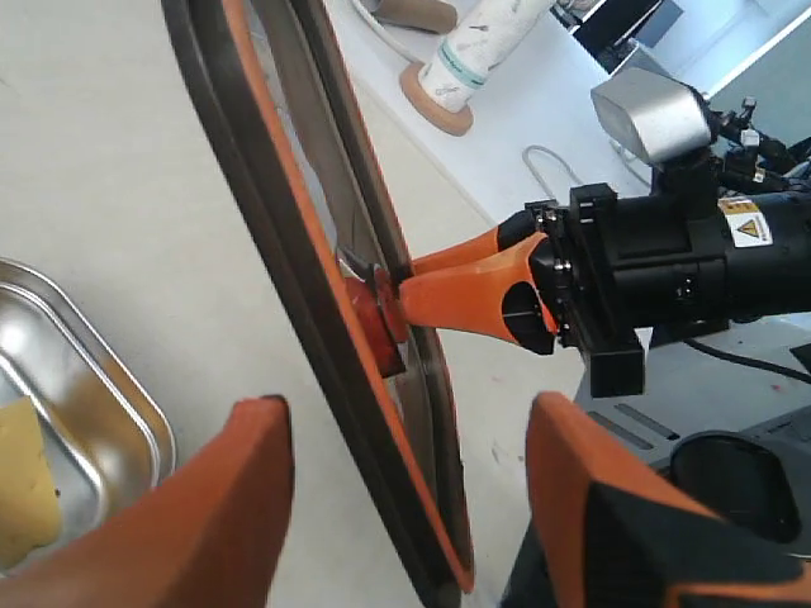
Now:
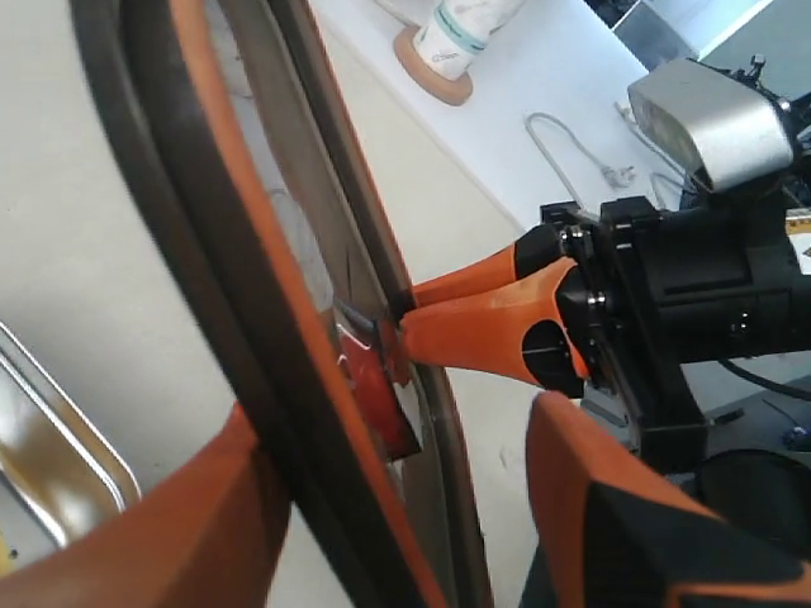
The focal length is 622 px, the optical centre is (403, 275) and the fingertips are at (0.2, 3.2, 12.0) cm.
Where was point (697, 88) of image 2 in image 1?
[641, 86]
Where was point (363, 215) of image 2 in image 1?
[365, 182]
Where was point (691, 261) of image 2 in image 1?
[641, 231]
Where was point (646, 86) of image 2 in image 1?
[603, 88]
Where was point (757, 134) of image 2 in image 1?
[681, 117]
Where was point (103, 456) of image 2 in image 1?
[143, 407]
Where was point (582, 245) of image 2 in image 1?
[555, 227]
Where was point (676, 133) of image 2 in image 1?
[624, 122]
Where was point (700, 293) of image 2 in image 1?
[648, 257]
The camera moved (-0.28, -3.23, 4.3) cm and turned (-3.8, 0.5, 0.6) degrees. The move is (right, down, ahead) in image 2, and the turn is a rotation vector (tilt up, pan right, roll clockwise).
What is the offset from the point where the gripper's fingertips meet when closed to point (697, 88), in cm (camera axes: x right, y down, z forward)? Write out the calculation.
Match in image 1: (641, 86)
Lens distortion: small
With the camera's turn undone = (641, 86) rotated by (3.8, -0.5, -0.6) degrees = (638, 38)
Parallax in x = 638 − 697 = -59 px
Pixels from centre = 638 − 403 = 235 px
Depth = (focal length × move right − pixels from centre × move ahead) ÷ parallax = (622 × (-0.28) − 235 × 4.3) ÷ (-59) = (-174.16 − 1010.5) ÷ (-59) = -1184.66 ÷ (-59) = 20.1 cm
Right of the camera ≈ 9.3 cm
Down from the camera ≈ -6.0 cm
From the fingertips = (right, down, depth) − fingertips = (9.3, -6.0, 20.1) − (0.2, 3.2, 12.0) = (9.1, -9.2, 8.1) cm
Between the fingers? no
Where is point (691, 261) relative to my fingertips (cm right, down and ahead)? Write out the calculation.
Match in image 1: (641, 231)
Lens distortion: small
With the camera's turn undone = (641, 231) rotated by (3.8, -0.5, -0.6) degrees = (636, 187)
Parallax in y = 187 − 261 = -74 px
Pixels from centre = 187 − 275 = -88 px
Depth = (focal length × move down − pixels from centre × move ahead) ÷ parallax = (622 × (-3.23) − (-88) × 4.3) ÷ (-74) = (-2009.06 − (-378.4)) ÷ (-74) = -1630.66 ÷ (-74) = 22.0 cm
Right of the camera = (x − centre x) × depth ÷ focal length = (691 − 403) × 22.0 ÷ 622 = 10.2 cm
Down from the camera = (y − centre y) × depth ÷ focal length = (261 − 275) × 22.0 ÷ 622 = -0.5 cm
From the fingertips = (right, down, depth) − fingertips = (10.2, -0.5, 22.0) − (0.2, 3.2, 12.0) = (10.0, -3.7, 10.0) cm
Between the fingers? no
